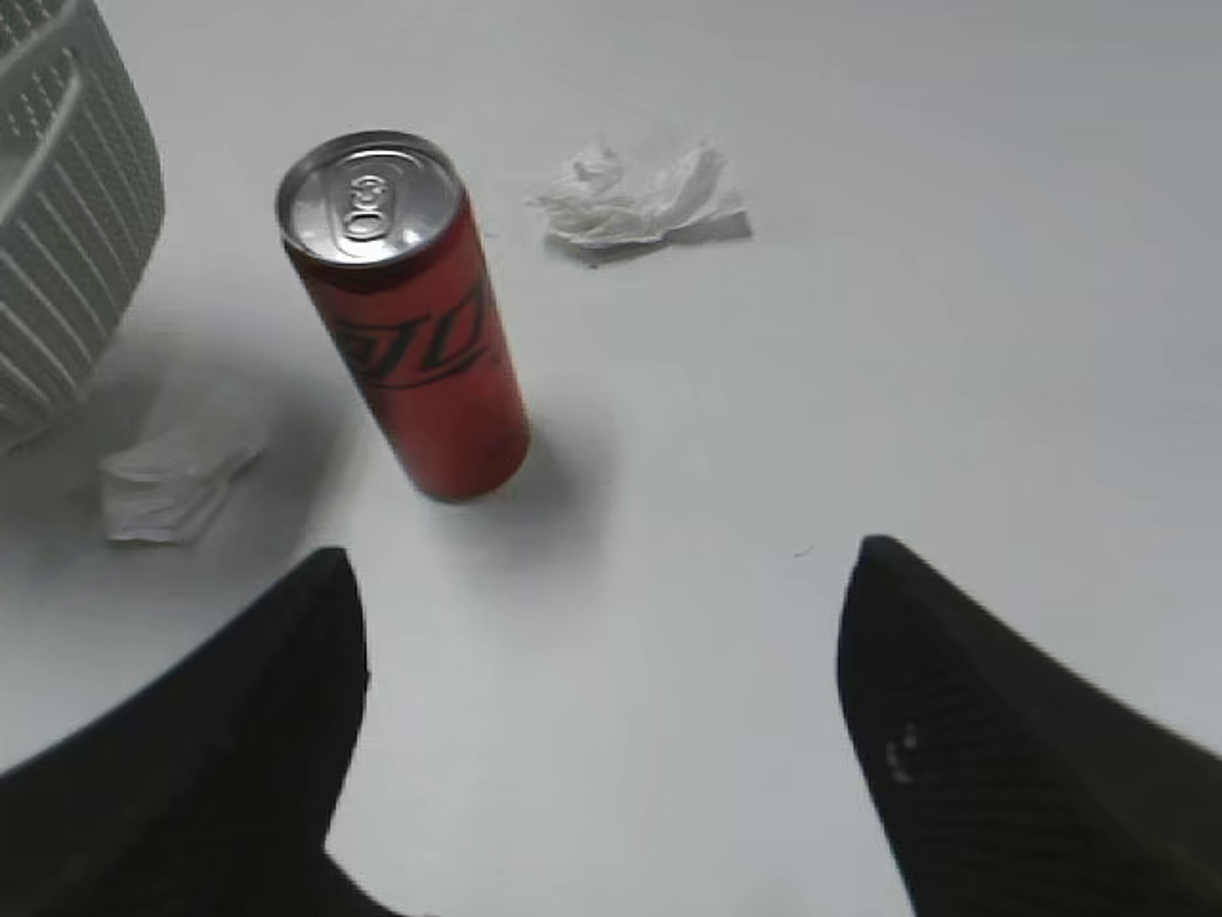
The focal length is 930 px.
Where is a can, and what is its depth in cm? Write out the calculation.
Pixel: (430, 354)
Edge pixels: (338, 352), (490, 276)
Apparent size = √((490 − 338)² + (352 − 276)²) = 170 px
True size ≈ 5.5 cm
Depth = focal length × true size / apparent size = 930 × 5.5 / 170 = 30.1 cm
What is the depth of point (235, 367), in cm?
42.9
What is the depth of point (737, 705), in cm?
33.5
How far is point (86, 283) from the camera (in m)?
0.307
